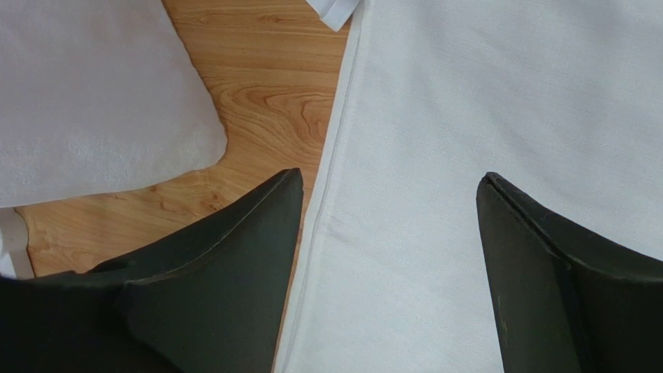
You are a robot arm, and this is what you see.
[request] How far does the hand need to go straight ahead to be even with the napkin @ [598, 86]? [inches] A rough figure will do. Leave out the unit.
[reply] 4
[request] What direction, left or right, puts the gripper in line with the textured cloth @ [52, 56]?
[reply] left
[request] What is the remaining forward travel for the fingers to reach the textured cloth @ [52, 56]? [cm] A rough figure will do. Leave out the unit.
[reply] 16
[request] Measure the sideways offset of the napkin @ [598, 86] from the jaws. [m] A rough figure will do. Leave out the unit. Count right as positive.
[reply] +0.12
